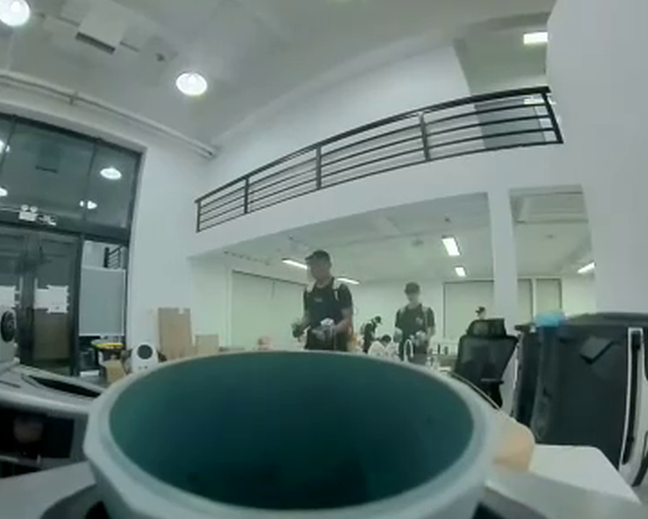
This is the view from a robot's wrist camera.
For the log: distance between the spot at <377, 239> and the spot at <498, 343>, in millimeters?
2883
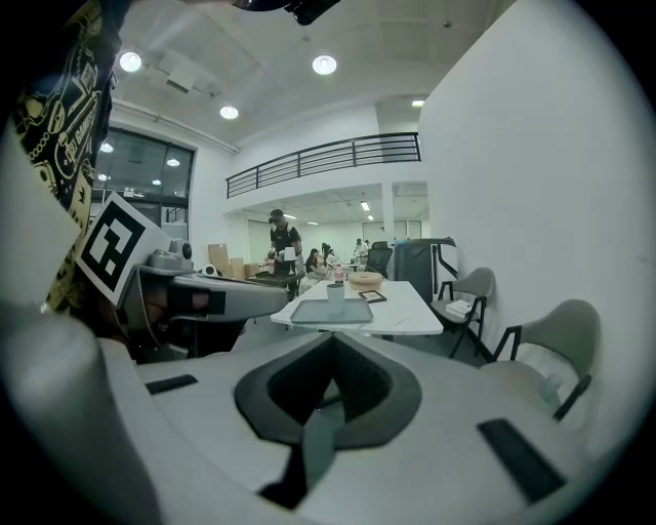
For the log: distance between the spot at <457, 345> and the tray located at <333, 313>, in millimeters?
1188
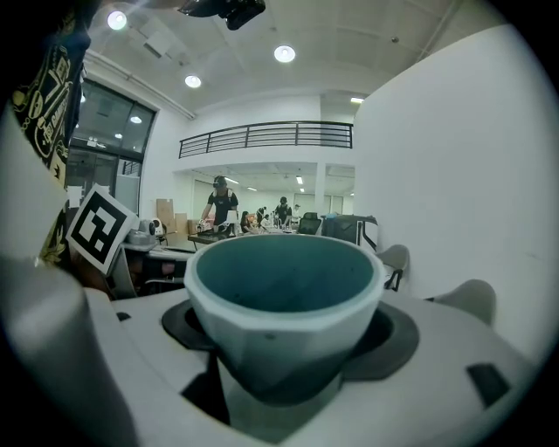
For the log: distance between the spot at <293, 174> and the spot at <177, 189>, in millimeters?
4824
